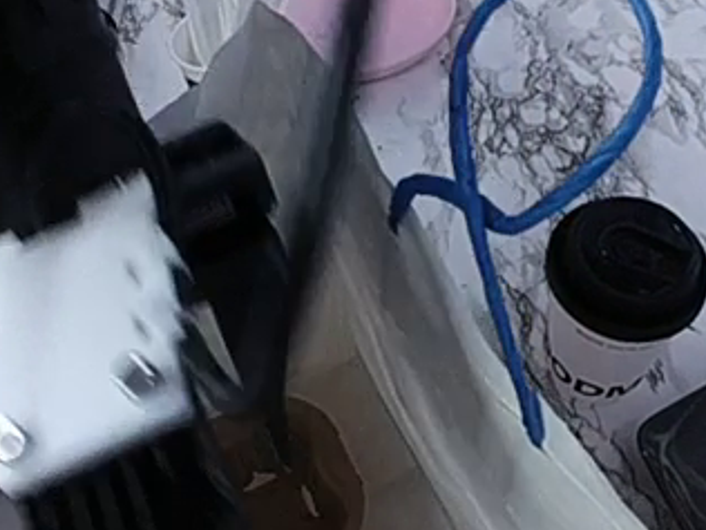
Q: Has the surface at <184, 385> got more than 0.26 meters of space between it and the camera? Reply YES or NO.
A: NO
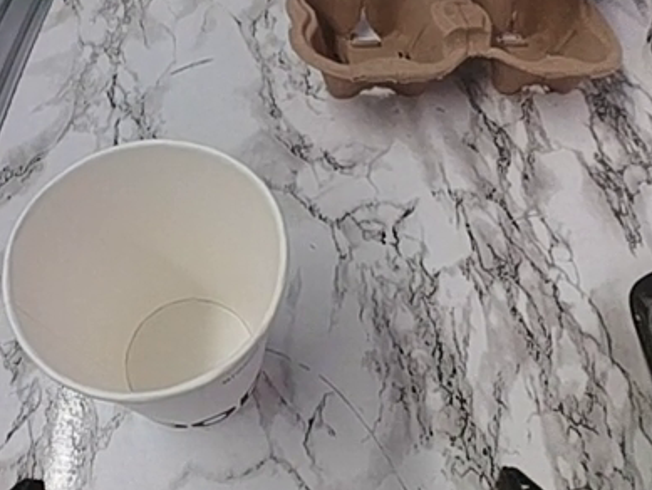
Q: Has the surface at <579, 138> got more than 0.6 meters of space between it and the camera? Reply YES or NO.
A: NO
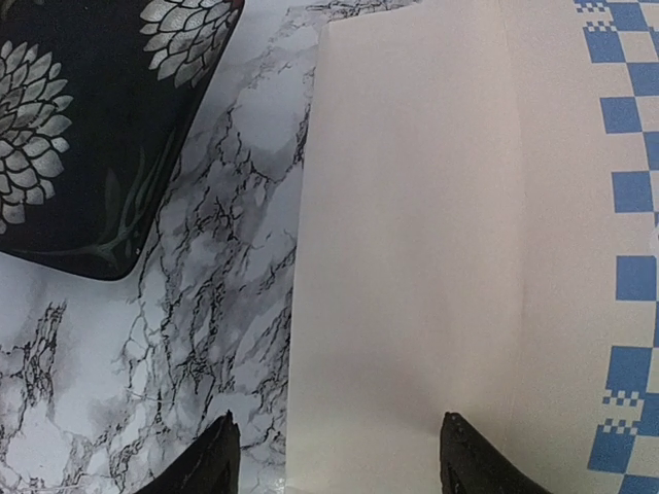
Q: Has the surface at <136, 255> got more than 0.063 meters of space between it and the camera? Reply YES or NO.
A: YES
